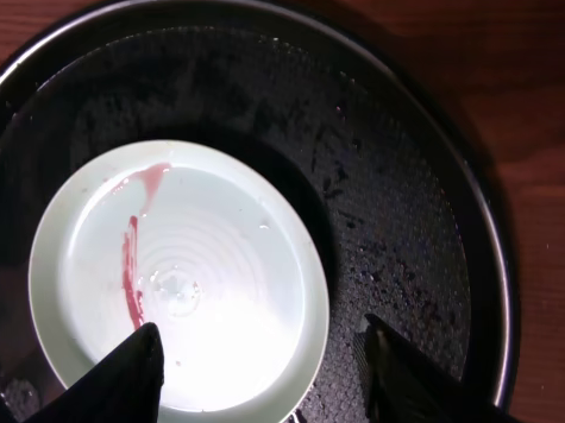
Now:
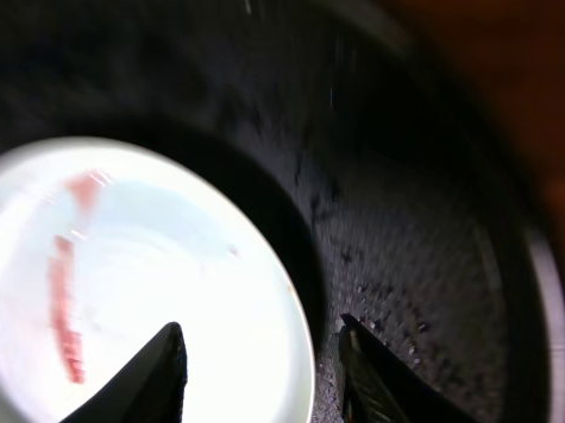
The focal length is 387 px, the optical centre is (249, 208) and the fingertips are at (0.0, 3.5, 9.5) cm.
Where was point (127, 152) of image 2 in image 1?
[189, 149]
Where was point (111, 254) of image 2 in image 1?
[170, 228]
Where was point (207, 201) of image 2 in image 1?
[248, 183]
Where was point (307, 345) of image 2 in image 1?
[322, 291]
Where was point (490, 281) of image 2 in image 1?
[456, 239]
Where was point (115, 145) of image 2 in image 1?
[180, 144]
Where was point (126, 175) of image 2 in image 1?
[186, 166]
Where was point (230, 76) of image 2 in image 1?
[263, 92]
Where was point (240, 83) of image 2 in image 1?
[271, 97]
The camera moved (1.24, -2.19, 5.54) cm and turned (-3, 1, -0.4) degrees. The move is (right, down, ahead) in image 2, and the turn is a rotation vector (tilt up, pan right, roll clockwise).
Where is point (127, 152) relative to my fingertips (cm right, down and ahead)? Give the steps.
Match in image 1: (189, 149)
Lens distortion: small
Without the rotation = (189, 149) rotated by (3, -1, 0.4) degrees = (182, 127)
Disparity in x = 182 - 127 = 55 px
Pixels from centre = 182 - 249 = -67 px
Depth = (focal length × move right - pixels from centre × move ahead) / disparity = (387 × 1.24 - (-67) × 5.54) / 55 = (479.88 - (-371.18)) / 55 = 851.06 / 55 = 15.5 cm
Right of the camera = (x - centre x) × depth / focal length = (127 - 249) × 15.5 / 387 = -4.9 cm
Down from the camera = (y - centre y) × depth / focal length = (152 - 208) × 15.5 / 387 = -2.2 cm
Offset = (right, down, depth) - fingertips = (-4.9, -2.2, 15.5) - (0.0, 3.5, 9.5) = (-4.9, -5.7, 6.0) cm
Is that point where the fingertips would close? no
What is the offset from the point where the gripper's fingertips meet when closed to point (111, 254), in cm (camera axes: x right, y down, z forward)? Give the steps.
Match in image 1: (170, 228)
Lens distortion: small
Without the rotation = (170, 228) rotated by (3, -1, 0.4) degrees = (163, 207)
Disparity in x = 163 - 111 = 52 px
Pixels from centre = 163 - 249 = -86 px
Depth = (focal length × move right - pixels from centre × move ahead) / disparity = (387 × 1.24 - (-86) × 5.54) / 52 = (479.88 - (-476.44)) / 52 = 956.32 / 52 = 18.4 cm
Right of the camera = (x - centre x) × depth / focal length = (111 - 249) × 18.4 / 387 = -6.6 cm
Down from the camera = (y - centre y) × depth / focal length = (254 - 208) × 18.4 / 387 = 2.2 cm
Offset = (right, down, depth) - fingertips = (-6.6, 2.2, 18.4) - (0.0, 3.5, 9.5) = (-6.6, -1.3, 8.9) cm
Is that point where the fingertips would close? no
